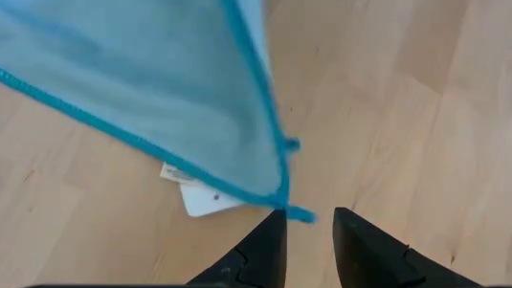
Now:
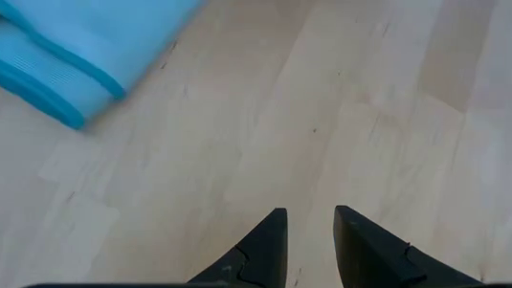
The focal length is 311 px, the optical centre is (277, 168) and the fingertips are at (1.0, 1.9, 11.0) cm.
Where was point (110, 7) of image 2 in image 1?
out of view
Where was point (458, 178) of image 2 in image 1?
[433, 160]
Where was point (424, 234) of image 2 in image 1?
[399, 216]
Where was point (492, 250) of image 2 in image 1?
[463, 230]
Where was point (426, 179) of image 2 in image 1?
[402, 160]
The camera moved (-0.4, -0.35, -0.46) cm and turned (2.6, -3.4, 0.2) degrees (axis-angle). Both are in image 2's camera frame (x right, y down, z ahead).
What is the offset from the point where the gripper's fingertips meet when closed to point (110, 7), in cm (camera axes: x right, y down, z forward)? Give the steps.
Same point in image 1: out of view, so can't triangulate
Estimated depth ≈ 17.6 cm
Right of the camera ≈ -9.6 cm
Down from the camera ≈ -9.2 cm
Offset = (right, down, depth) - fingertips = (-9.6, -9.2, 17.6) - (1.0, 1.9, 11.0) = (-10.6, -11.1, 6.6) cm
If I closed now, would that point be between the fingertips? no
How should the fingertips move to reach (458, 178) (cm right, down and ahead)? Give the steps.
Same point in image 1: (433, 160)
Lens distortion: small
Corrected for the turn = (433, 160) rotated by (-2.6, 3.4, -0.2) degrees = (457, 173)
Parallax in y = 173 - 178 = -5 px, too small to triangulate
Estimated depth ≈ 22.4 cm
Right of the camera ≈ 13.2 cm
Down from the camera ≈ 0.7 cm
Offset = (right, down, depth) - fingertips = (13.2, 0.7, 22.4) - (1.0, 1.9, 11.0) = (12.2, -1.2, 11.4) cm
If I closed now, would that point be between the fingertips? no
